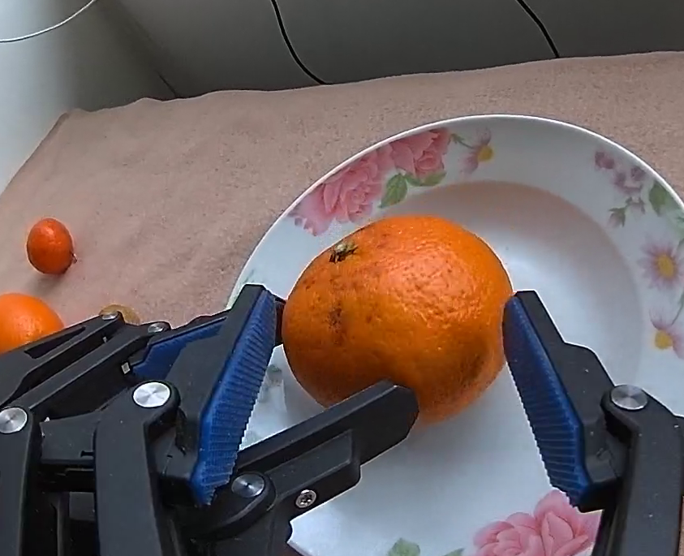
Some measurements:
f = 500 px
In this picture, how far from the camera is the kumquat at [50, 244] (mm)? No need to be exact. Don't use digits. three hundred twenty-three millimetres
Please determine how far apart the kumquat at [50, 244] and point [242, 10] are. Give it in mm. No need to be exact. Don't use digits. two hundred ninety-seven millimetres
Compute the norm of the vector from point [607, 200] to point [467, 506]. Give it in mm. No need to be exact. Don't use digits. one hundred sixteen millimetres
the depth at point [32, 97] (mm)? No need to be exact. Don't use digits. four hundred seventy-three millimetres
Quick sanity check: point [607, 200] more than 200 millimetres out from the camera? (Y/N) N
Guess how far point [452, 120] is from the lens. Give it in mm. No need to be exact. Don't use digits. one hundred ninety-nine millimetres
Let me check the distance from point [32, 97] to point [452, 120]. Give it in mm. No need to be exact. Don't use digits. five hundred ten millimetres
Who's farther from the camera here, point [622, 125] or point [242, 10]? point [242, 10]
